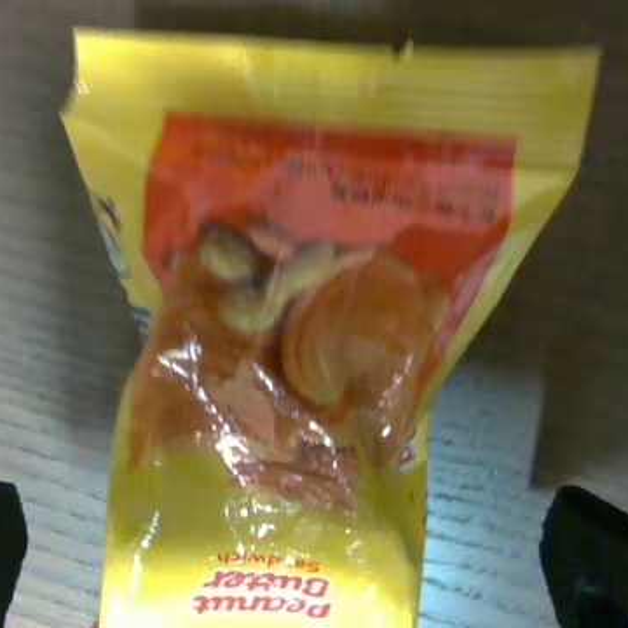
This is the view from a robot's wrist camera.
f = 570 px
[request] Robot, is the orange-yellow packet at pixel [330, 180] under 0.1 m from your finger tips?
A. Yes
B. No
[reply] A.
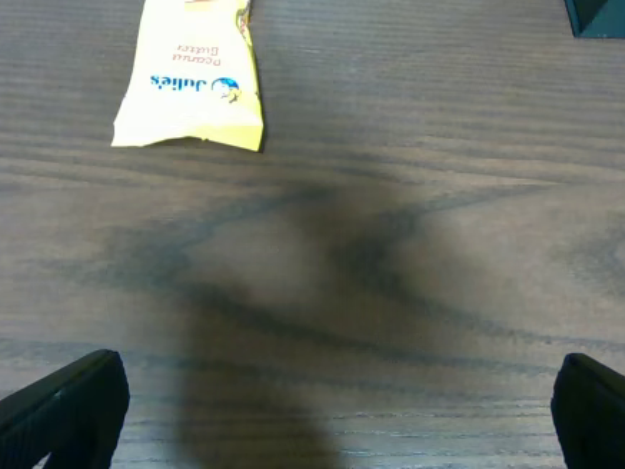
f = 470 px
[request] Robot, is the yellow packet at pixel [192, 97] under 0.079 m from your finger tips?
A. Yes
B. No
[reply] B.
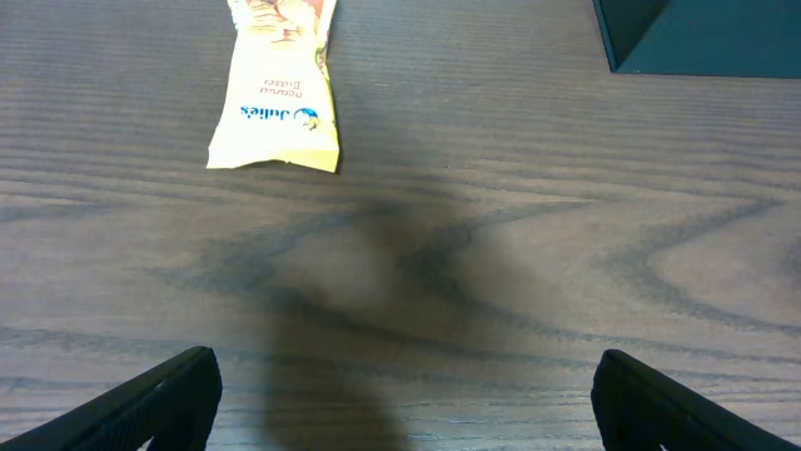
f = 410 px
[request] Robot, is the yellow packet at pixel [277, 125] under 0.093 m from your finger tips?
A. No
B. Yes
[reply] A.
